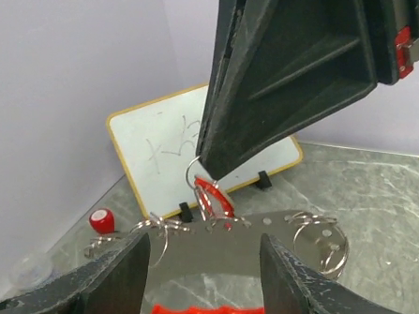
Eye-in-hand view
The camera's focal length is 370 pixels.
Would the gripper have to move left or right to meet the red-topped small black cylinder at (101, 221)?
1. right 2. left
2
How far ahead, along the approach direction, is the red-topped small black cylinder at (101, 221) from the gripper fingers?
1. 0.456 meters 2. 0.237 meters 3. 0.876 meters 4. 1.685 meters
2
